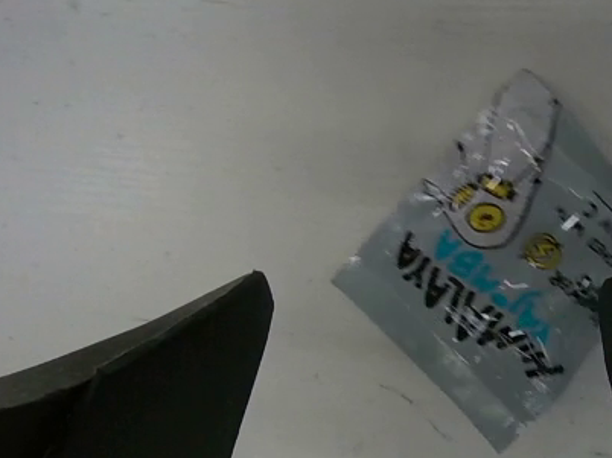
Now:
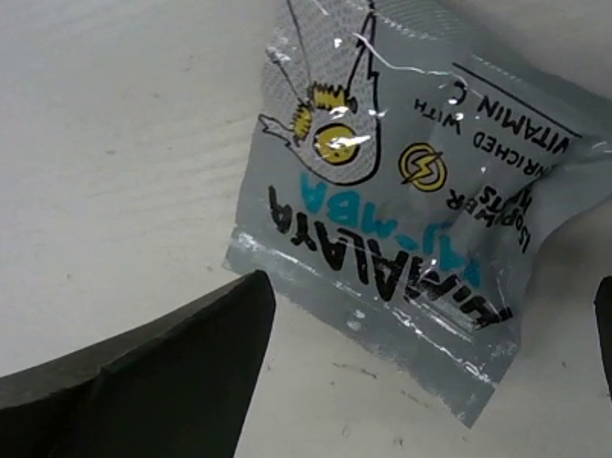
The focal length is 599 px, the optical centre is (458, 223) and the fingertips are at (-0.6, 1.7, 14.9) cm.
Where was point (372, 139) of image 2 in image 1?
[515, 222]
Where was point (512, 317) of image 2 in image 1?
[561, 373]
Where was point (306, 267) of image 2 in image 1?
[401, 298]
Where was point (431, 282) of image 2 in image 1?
[503, 334]
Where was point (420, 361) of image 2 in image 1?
[467, 393]
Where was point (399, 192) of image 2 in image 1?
[514, 263]
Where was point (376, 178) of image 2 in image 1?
[503, 249]
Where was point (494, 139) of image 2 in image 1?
[603, 245]
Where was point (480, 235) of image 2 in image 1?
[562, 308]
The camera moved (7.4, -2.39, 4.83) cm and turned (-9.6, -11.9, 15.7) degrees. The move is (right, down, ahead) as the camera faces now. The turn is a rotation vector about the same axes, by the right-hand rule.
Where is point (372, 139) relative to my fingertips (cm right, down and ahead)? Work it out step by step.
Same point in image 1: (515, 222)
Lens distortion: small
Corrected for the turn = (515, 222) rotated by (9.6, 11.9, -15.7) degrees = (629, 85)
Shift in x = 629 - 372 = 257 px
Pixels from centre = 629 - 458 = 171 px
Depth = (focal length × move right - pixels from centre × move ahead) / shift = (599 × 7.4 - 171 × 4.83) / 257 = (4432.6 - 825.93) / 257 = 3606.67 / 257 = 14.0 cm
Right of the camera = (x - centre x) × depth / focal length = (372 - 458) × 14.0 / 599 = -2.0 cm
Down from the camera = (y - centre y) × depth / focal length = (139 - 223) × 14.0 / 599 = -2.0 cm
Offset = (right, down, depth) - fingertips = (-2.0, -2.0, 14.0) - (-0.6, 1.7, 14.9) = (-1.4, -3.7, -0.9) cm
Between the fingers? no
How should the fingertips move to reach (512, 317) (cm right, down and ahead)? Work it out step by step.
Same point in image 1: (561, 373)
Lens distortion: small
Corrected for the turn = (561, 373) rotated by (9.6, 11.9, -15.7) degrees = (716, 225)
Shift in x = 716 - 512 = 204 px
Pixels from centre = 716 - 458 = 258 px
Depth = (focal length × move right - pixels from centre × move ahead) / shift = (599 × 7.4 - 258 × 4.83) / 204 = (4432.6 - 1246.14) / 204 = 3186.46 / 204 = 15.6 cm
Right of the camera = (x - centre x) × depth / focal length = (512 - 458) × 15.6 / 599 = 1.4 cm
Down from the camera = (y - centre y) × depth / focal length = (317 - 223) × 15.6 / 599 = 2.4 cm
Offset = (right, down, depth) - fingertips = (1.4, 2.4, 15.6) - (-0.6, 1.7, 14.9) = (2.0, 0.7, 0.7) cm
Between the fingers? maybe
